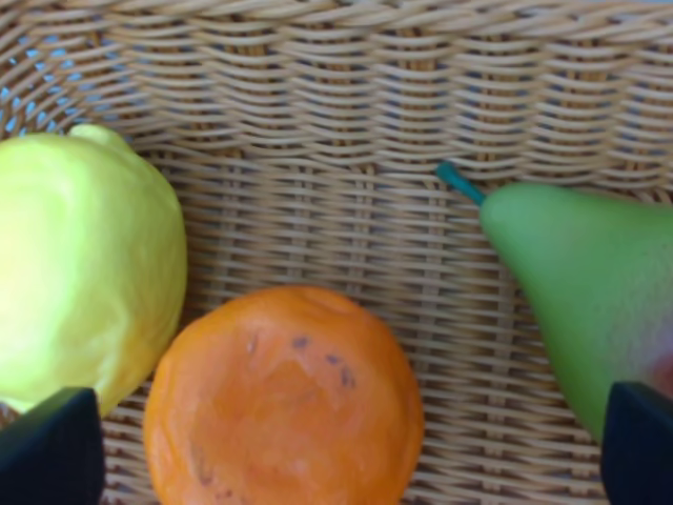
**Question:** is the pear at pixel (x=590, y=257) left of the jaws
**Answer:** No

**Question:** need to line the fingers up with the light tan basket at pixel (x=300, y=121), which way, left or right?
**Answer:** Left

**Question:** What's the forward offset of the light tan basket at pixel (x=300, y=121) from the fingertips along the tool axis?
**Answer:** 0.11 meters

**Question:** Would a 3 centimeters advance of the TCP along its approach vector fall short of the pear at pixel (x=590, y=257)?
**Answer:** Yes

